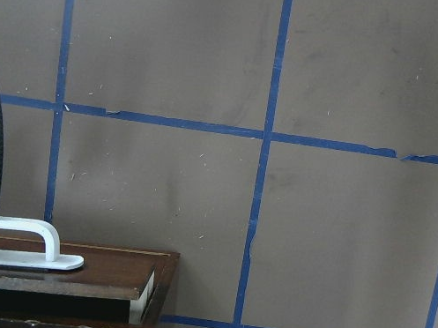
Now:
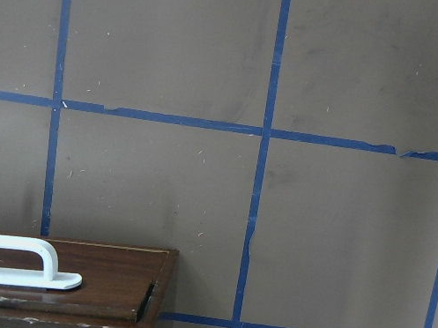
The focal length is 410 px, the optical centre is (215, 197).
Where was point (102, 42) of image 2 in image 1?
[104, 46]
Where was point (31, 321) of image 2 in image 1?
[32, 323]
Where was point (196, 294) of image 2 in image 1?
[197, 296]
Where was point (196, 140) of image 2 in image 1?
[197, 143]
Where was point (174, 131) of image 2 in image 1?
[176, 134]
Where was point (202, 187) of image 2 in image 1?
[203, 190]
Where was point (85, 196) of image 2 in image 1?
[87, 198]
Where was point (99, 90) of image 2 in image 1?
[101, 93]
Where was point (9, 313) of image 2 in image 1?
[11, 315]
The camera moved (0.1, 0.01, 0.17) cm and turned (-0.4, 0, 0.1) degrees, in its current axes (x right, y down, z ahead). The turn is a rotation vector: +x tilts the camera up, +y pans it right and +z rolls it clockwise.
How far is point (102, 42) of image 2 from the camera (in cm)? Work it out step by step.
Match in image 1: (104, 46)
Lens distortion: small
Without the rotation = (104, 46) rotated by (0.4, 0, -0.1) degrees = (103, 43)
Shift in x = 103 - 102 = 1 px, too small to triangulate
Depth by eye ≈ 46.1 cm
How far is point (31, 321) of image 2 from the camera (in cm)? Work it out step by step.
Match in image 1: (32, 323)
Lens distortion: small
Without the rotation = (32, 323) rotated by (0.4, 0, -0.1) degrees = (33, 320)
Shift in x = 33 - 31 = 2 px, too small to triangulate
Depth by eye ≈ 28.6 cm
